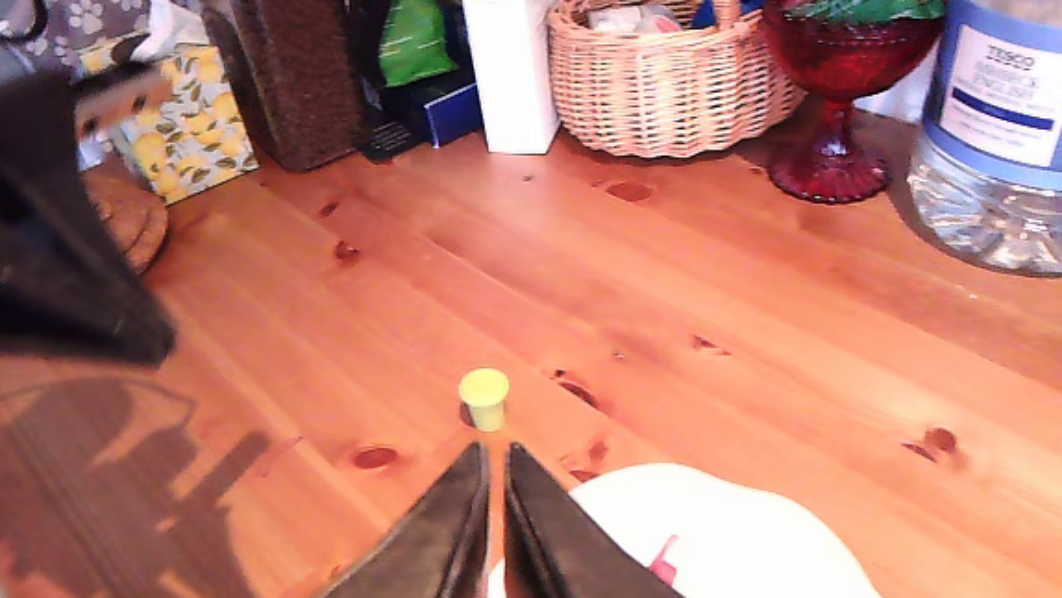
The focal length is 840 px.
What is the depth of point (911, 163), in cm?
60.9
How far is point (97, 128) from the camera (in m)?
0.27
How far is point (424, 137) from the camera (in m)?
0.81
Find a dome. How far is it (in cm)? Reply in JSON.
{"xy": [748, 558], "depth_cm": 40.8}
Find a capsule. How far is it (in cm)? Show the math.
Pixel: (483, 395)
Edge pixels: (484, 369), (484, 432)
Size in pixels = 432 - 369 = 63 px
True size ≈ 3.8 cm
Distance = focal length · true size / size in pixels = 840 · 3.8 / 63 = 50.7 cm
